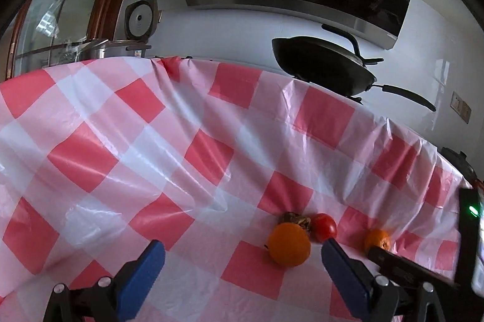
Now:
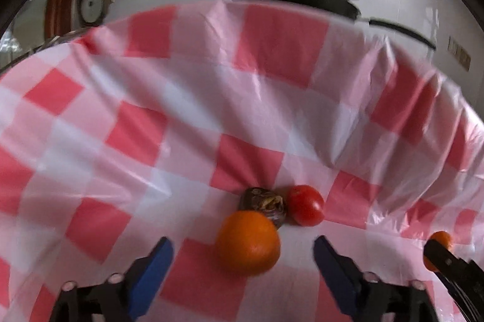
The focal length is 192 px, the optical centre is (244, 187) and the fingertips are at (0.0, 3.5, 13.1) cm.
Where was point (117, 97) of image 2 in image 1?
[195, 124]
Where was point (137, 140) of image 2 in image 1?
[207, 163]
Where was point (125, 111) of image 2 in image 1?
[200, 138]
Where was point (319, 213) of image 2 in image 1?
[333, 234]
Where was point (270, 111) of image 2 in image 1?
[309, 161]
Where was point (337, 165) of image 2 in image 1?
[347, 202]
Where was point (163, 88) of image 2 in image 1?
[237, 129]
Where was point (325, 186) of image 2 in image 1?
[337, 216]
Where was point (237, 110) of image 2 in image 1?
[290, 157]
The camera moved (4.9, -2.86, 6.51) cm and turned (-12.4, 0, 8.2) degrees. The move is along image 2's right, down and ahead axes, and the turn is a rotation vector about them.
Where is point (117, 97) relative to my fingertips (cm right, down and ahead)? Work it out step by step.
Same point in image 1: (195, 124)
Lens distortion: too large to triangulate
Estimated depth ≈ 14.3 cm
Right of the camera ≈ -12.6 cm
Down from the camera ≈ -9.0 cm
From the fingertips = (right, down, depth) − fingertips = (-12.6, -9.0, 14.3) − (0.0, 3.5, 13.1) = (-12.6, -12.5, 1.2) cm
Would closing now pinch that exact spot? no
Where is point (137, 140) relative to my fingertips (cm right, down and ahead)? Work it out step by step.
Same point in image 1: (207, 163)
Lens distortion: too large to triangulate
Estimated depth ≈ 15.9 cm
Right of the camera ≈ -10.3 cm
Down from the camera ≈ -4.6 cm
From the fingertips = (right, down, depth) − fingertips = (-10.3, -4.6, 15.9) − (0.0, 3.5, 13.1) = (-10.3, -8.1, 2.8) cm
Would closing now pinch that exact spot? no
